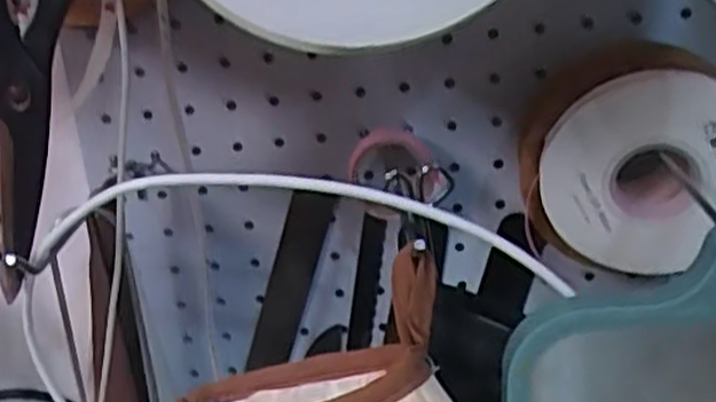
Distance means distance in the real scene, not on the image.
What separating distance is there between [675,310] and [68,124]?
0.339m

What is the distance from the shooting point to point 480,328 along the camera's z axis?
1.127 ft

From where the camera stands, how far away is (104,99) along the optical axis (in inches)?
18.00

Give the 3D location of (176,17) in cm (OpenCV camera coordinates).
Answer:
(-10.0, -10.1, 45.5)

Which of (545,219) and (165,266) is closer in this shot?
(545,219)

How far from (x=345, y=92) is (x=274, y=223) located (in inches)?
3.48

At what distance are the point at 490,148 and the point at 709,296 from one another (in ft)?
0.618

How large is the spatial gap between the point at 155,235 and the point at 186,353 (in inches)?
3.35

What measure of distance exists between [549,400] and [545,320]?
0.120 ft

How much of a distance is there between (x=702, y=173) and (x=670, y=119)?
0.039 meters

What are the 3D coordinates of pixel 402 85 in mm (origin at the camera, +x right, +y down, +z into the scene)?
(24, -63, 462)

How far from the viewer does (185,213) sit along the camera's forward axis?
1.629 feet

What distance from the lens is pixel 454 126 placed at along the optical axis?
479 millimetres

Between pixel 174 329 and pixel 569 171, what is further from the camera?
pixel 174 329

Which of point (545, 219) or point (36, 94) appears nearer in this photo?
point (36, 94)

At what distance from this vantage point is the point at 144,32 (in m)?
0.458

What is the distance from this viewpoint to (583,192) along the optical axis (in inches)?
16.46

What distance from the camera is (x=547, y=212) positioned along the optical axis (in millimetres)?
426

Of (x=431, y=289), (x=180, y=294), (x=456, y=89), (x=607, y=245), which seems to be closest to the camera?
(x=431, y=289)

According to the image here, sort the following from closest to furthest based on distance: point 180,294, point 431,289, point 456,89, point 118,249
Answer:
point 431,289 < point 118,249 < point 456,89 < point 180,294

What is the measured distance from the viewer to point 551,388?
0.329m

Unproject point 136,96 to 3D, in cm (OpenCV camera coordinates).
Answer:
(-13.0, -6.1, 48.3)

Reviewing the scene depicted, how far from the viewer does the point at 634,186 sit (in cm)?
44.4
